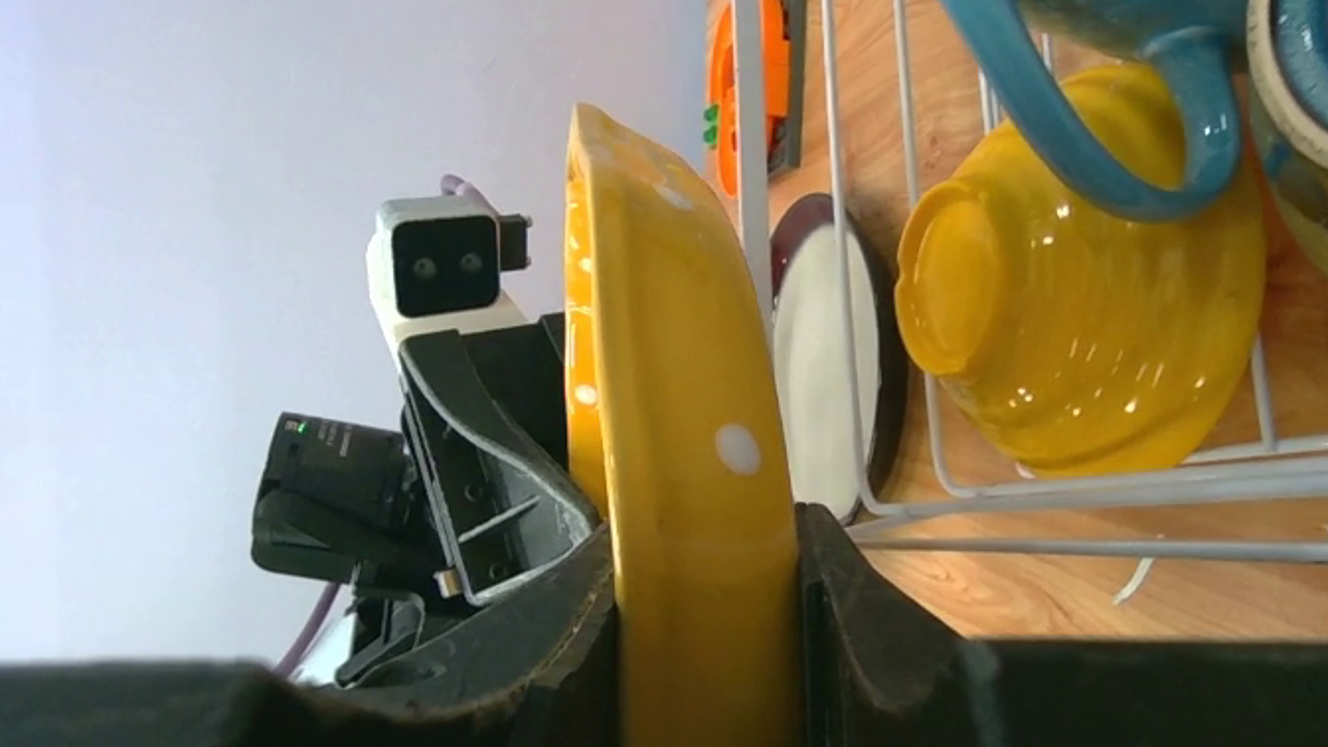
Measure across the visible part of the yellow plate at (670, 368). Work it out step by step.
True size ≈ 2.3 cm
Edges: (602, 506), (786, 482)
Size in pixels = sqrt((786 - 602)^2 + (506 - 482)^2) = 186 px
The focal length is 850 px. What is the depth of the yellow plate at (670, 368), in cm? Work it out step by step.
Depth = focal length * true size / size in pixels = 850 * 2.3 / 186 = 10.5 cm
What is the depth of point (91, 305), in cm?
67.2
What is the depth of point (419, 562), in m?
0.378
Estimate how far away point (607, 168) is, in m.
0.120
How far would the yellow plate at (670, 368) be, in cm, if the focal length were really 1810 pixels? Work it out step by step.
Depth = focal length * true size / size in pixels = 1810 * 2.3 / 186 = 22.4 cm
